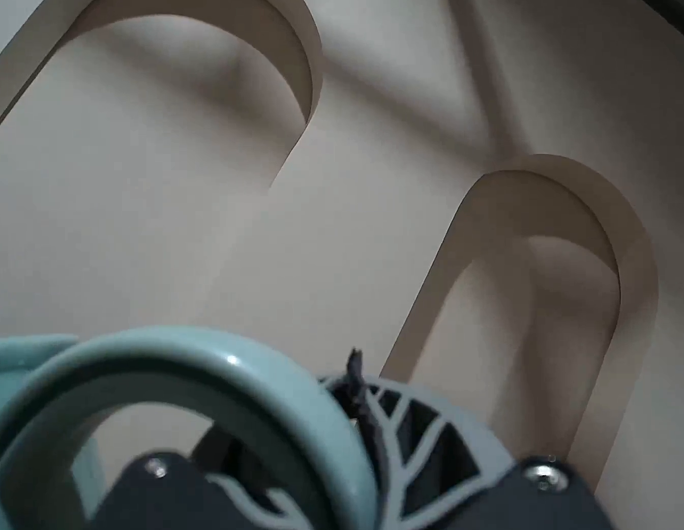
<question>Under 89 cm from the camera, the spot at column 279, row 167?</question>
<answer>No</answer>
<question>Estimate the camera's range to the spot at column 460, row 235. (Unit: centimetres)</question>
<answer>Around 164.4 cm</answer>
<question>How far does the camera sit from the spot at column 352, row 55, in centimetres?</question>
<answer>Around 139.8 cm</answer>
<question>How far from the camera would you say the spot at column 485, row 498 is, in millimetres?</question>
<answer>Around 77 mm</answer>
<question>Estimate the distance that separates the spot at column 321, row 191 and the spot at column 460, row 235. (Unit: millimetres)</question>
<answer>Around 558 mm</answer>
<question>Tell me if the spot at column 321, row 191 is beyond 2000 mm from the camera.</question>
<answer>No</answer>
